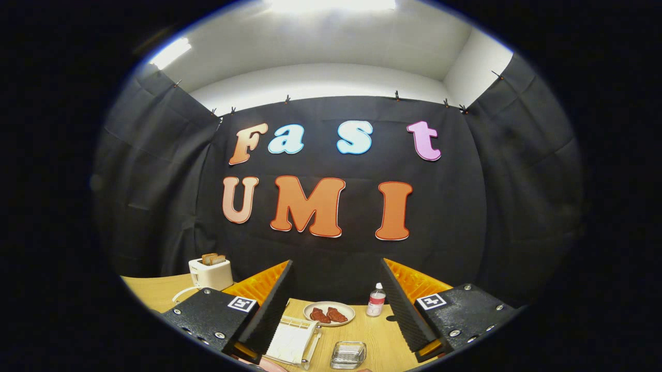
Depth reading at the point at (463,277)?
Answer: Approximately 0.576m
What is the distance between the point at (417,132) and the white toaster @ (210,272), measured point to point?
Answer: Approximately 1.243m
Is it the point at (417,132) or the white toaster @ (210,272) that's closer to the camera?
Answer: The white toaster @ (210,272)
